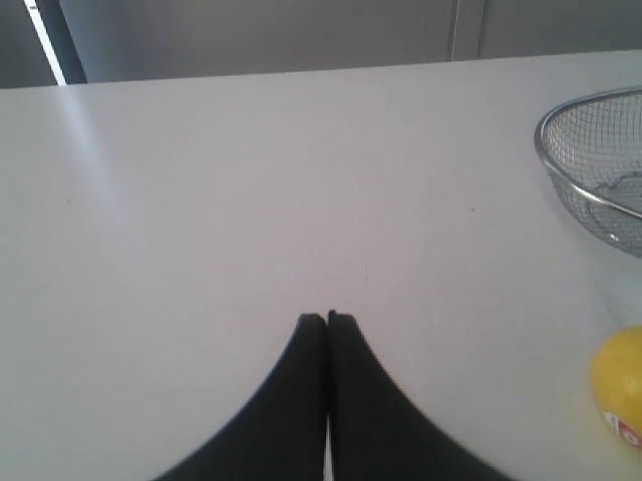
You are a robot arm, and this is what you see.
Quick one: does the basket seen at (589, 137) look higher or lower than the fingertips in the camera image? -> In the camera image, the basket seen at (589, 137) appears higher than the fingertips.
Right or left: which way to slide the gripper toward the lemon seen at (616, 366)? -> The answer is right.
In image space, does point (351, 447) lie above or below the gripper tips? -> Point (351, 447) appears below the gripper tips in the frame.
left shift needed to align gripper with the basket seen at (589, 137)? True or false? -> False.
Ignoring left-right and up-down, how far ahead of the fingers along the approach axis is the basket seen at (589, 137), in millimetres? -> The basket seen at (589, 137) is 329 millimetres ahead.
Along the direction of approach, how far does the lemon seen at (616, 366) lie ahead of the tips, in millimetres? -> 100 millimetres ahead.
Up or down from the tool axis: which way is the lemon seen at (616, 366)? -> Shift down.
